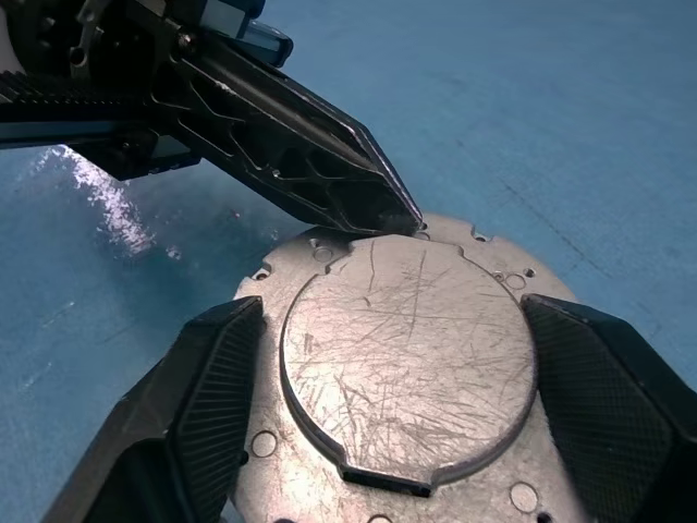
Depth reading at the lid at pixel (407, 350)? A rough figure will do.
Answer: 9 centimeters
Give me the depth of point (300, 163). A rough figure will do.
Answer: 11 centimeters
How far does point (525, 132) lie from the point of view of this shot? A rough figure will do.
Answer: 21 centimeters
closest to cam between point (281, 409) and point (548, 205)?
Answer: point (281, 409)
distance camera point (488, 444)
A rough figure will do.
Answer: 8 centimeters
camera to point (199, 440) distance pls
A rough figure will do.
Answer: 7 centimeters
